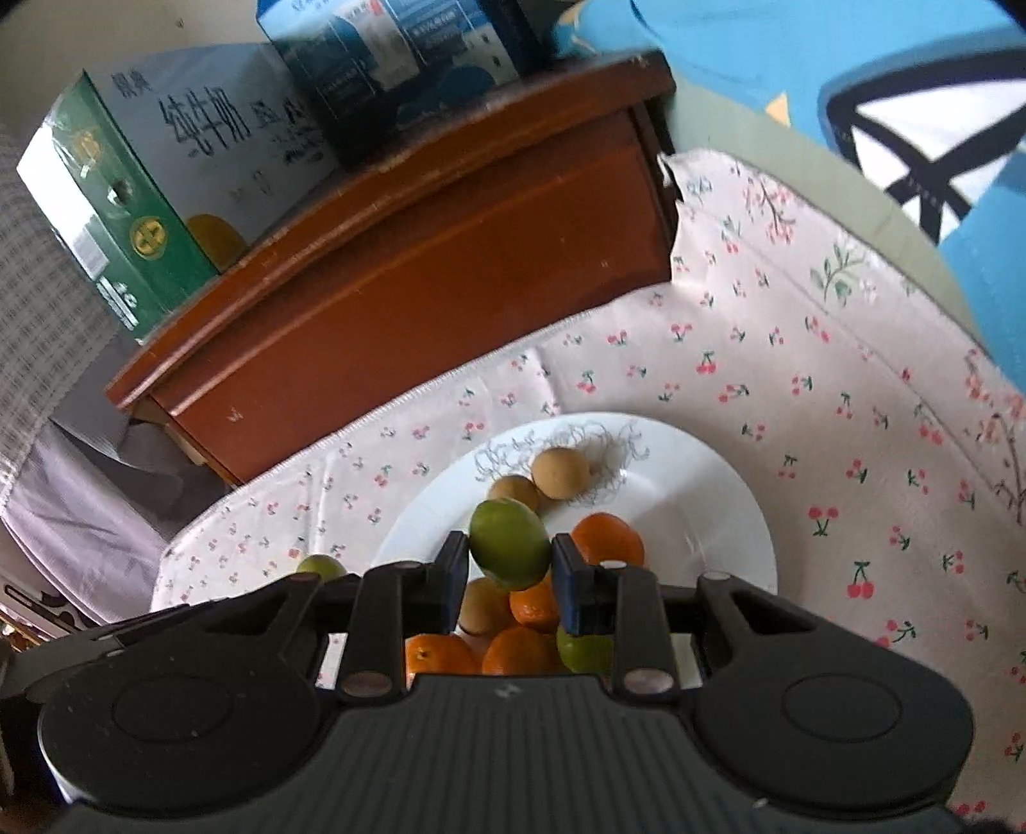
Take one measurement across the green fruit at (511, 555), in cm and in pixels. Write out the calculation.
Physical span: about 2.9 cm
Edge pixels: (504, 497), (516, 590)
Span in pixels = sqrt((516 - 504)^2 + (590 - 497)^2) = 94 px
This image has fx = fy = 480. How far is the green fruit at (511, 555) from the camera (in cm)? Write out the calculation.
Distance from the camera = focal length * physical span / span in pixels = 480 * 2.9 / 94 = 14.8 cm
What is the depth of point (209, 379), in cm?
32.8
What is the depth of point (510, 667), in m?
0.17
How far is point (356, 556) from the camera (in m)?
0.29
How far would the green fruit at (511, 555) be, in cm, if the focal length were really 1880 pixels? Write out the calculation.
Distance from the camera = focal length * physical span / span in pixels = 1880 * 2.9 / 94 = 58.0 cm
